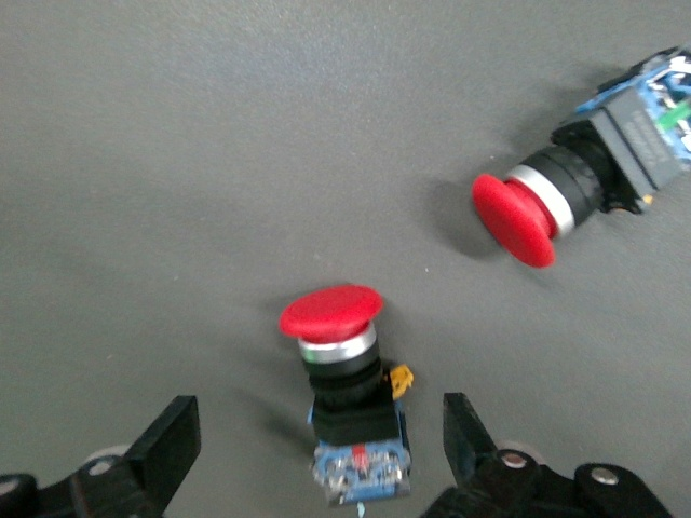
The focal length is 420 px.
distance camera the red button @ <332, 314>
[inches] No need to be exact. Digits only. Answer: 6
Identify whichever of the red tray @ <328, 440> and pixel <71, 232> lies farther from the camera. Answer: Not in this picture.
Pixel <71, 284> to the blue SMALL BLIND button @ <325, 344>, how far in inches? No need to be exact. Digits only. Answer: Not in view.
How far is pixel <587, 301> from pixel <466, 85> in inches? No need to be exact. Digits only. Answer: 4
